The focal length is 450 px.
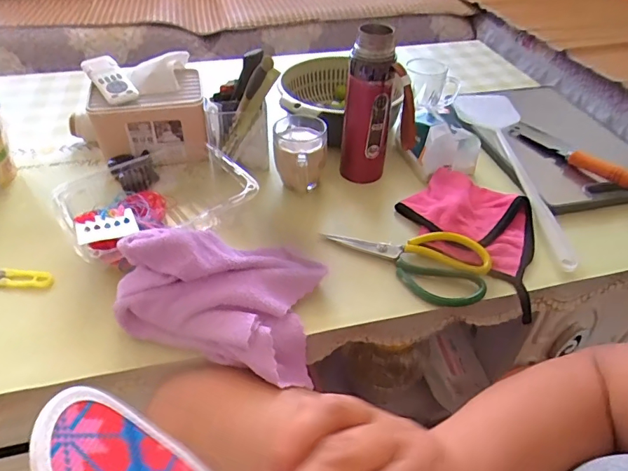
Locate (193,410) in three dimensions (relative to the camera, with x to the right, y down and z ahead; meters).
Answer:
(-0.112, 0.163, 0.418)

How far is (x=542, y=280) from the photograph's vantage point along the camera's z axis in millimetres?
543

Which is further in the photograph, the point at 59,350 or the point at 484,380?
the point at 484,380

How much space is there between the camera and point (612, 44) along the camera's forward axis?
131.9cm

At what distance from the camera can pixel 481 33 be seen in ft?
5.153

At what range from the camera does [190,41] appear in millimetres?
1333

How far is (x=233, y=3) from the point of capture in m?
1.516

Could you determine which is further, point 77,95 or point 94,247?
point 77,95

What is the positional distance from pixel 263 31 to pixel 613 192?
112.9cm

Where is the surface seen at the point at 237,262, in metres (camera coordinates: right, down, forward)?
(-0.082, 0.029, 0.485)

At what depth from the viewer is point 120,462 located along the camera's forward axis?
0.211m

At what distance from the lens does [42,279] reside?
535mm

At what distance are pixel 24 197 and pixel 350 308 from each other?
1.638ft

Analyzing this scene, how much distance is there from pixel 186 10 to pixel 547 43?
3.717 feet

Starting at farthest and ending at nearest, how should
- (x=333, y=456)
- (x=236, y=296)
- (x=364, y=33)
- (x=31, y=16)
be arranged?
(x=31, y=16)
(x=364, y=33)
(x=236, y=296)
(x=333, y=456)

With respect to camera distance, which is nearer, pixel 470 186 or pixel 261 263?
pixel 261 263

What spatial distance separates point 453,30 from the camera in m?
1.634

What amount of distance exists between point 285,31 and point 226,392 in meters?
1.280

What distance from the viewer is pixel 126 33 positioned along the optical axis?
1293mm

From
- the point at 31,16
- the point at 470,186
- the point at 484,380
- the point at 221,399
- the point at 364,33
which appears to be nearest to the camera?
the point at 221,399

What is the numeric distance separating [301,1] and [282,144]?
3.572ft

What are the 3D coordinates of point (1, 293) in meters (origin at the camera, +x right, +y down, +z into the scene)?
(-0.361, 0.067, 0.517)

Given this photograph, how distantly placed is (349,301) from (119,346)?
10.02 inches
